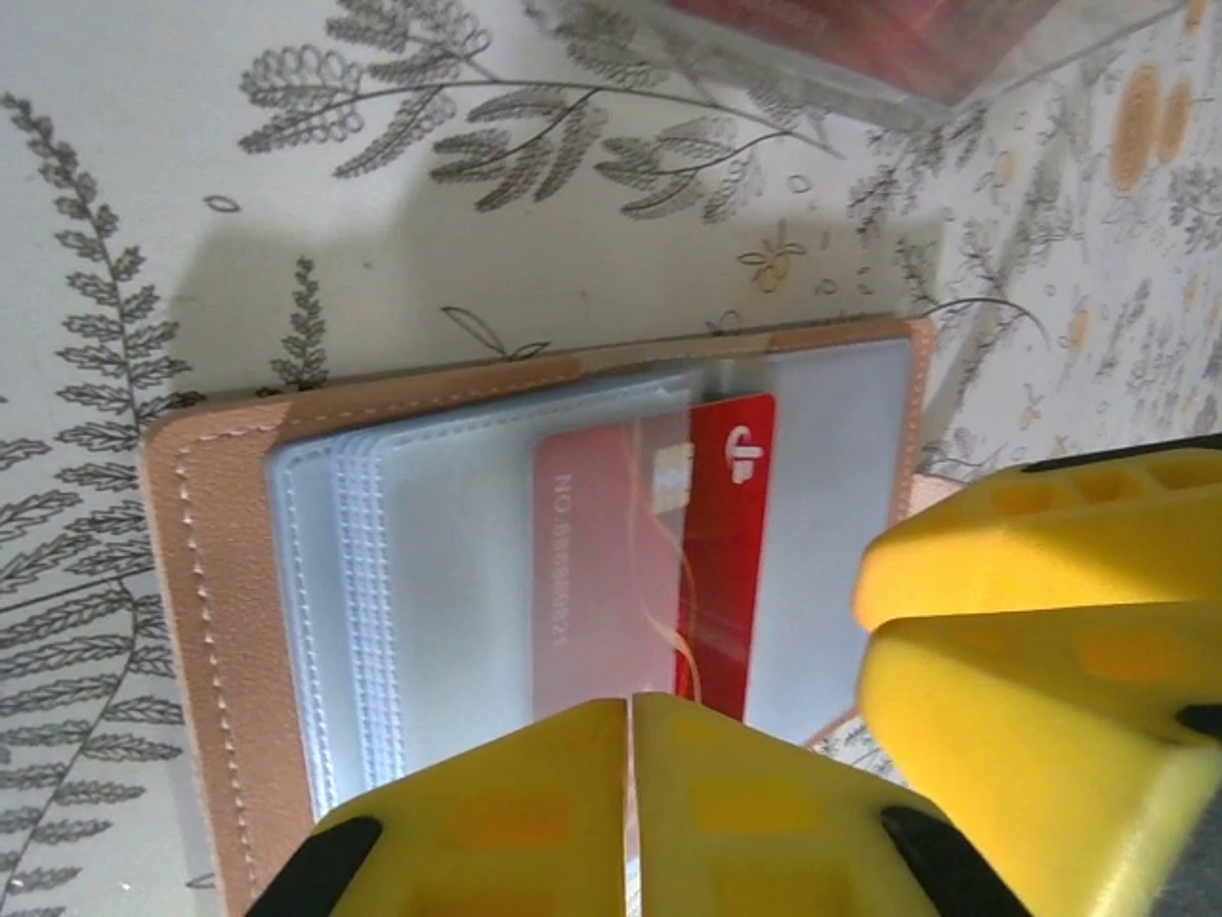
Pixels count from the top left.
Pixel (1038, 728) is 7.2 cm above the table.
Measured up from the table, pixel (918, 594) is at 4.3 cm.
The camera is 9.2 cm above the table.
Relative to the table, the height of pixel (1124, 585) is 6.7 cm.
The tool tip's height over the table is 3.4 cm.
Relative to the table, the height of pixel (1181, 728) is 8.3 cm.
